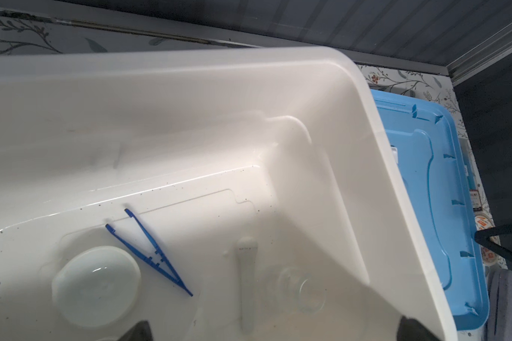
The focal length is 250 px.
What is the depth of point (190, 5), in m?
0.339
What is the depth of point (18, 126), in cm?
13.0
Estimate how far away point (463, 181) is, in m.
0.438
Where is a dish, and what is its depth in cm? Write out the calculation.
Position in the image: (97, 286)
Edges: (76, 256), (119, 318)
Size in the image = sqrt((119 - 76)^2 + (318 - 256)^2) = 75 px
Actual size: about 6.3 cm
Depth = focal length * actual size / size in the image = 250 * 6.3 / 75 = 21.0 cm
